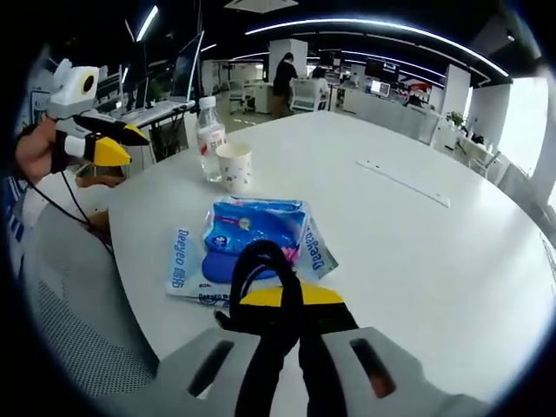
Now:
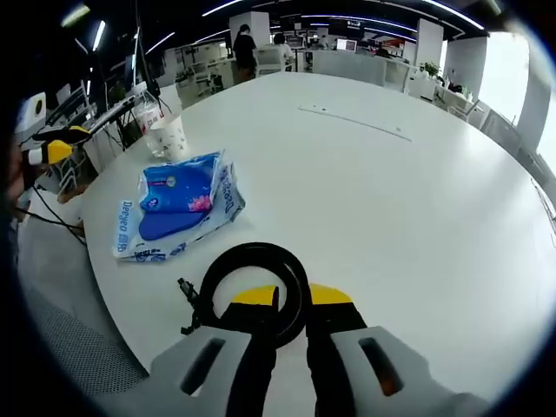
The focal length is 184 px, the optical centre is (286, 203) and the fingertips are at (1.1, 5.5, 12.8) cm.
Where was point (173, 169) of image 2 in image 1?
[249, 211]
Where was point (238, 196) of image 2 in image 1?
[329, 257]
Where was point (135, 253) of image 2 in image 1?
[201, 295]
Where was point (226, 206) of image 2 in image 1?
[313, 263]
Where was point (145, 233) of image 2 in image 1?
[210, 273]
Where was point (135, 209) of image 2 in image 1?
[193, 241]
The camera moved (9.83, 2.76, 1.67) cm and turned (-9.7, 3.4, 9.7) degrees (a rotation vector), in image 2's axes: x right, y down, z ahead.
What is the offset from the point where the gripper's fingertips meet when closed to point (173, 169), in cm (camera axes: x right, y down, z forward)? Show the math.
Same point in image 1: (249, 211)
Lens distortion: too large to triangulate
Depth ≈ 22.8 cm
Right of the camera ≈ -16.4 cm
Down from the camera ≈ -4.9 cm
Offset = (right, down, depth) - fingertips = (-16.4, -4.9, 22.8) - (1.1, 5.5, 12.8) = (-17.5, -10.4, 10.0) cm
If I closed now, would that point be between the fingertips? no
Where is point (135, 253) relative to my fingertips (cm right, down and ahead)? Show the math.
Same point in image 1: (201, 295)
Lens distortion: too large to triangulate
Depth ≈ 16.8 cm
Right of the camera ≈ -19.0 cm
Down from the camera ≈ 6.3 cm
Offset = (right, down, depth) - fingertips = (-19.0, 6.3, 16.8) - (1.1, 5.5, 12.8) = (-20.1, 0.8, 4.0) cm
If I closed now, would that point be between the fingertips? no
